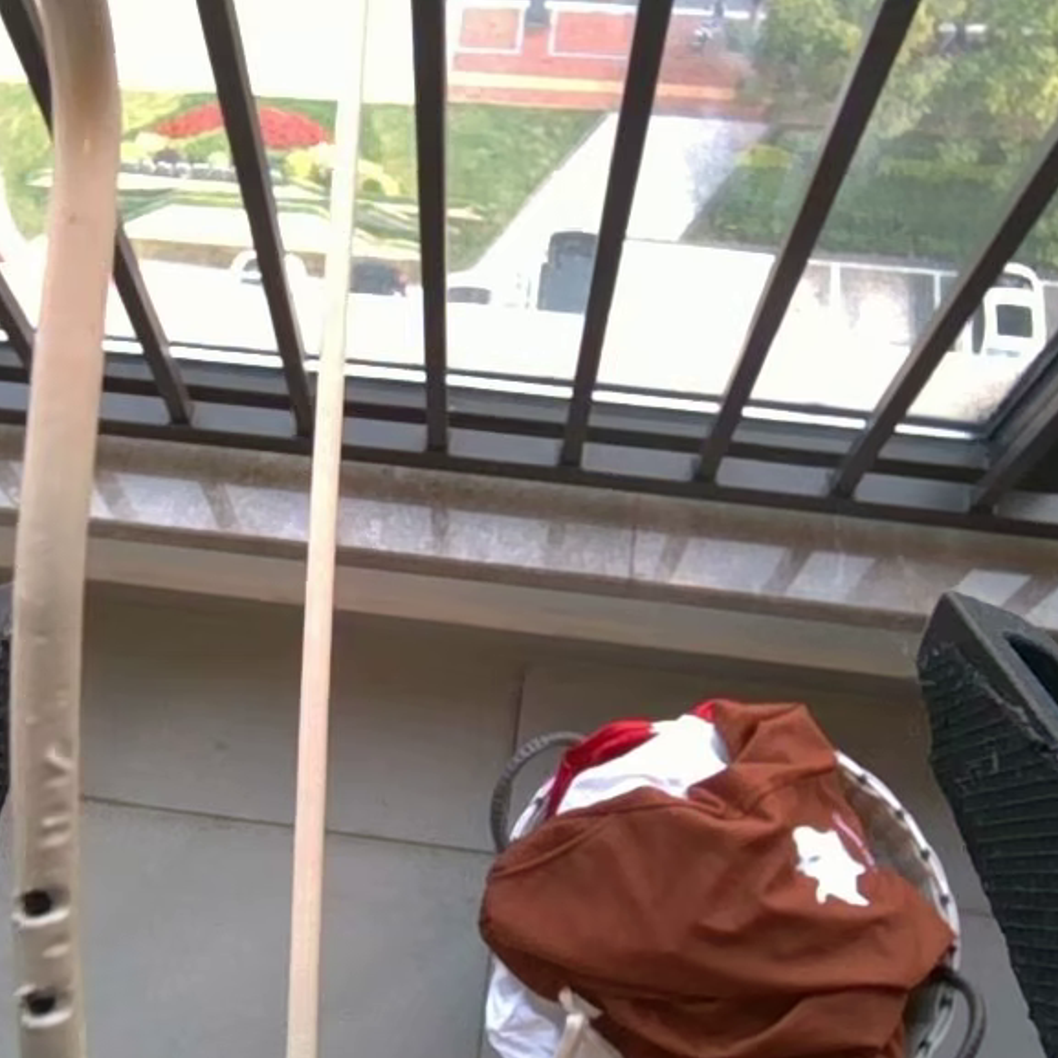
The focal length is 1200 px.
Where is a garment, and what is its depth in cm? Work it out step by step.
Position in the image: (708, 908)
Endpoints: (612, 1043), (846, 797)
Apparent size = sqrt((846 - 612)^2 + (1043 - 797)^2) = 340 px
Actual size: about 27.1 cm
Depth = focal length * actual size / apparent size = 1200 * 27.1 / 340 = 95.6 cm
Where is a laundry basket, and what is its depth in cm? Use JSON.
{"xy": [895, 835], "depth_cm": 100.6}
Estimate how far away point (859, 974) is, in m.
0.875
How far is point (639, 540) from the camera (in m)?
1.168
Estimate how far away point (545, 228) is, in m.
0.881
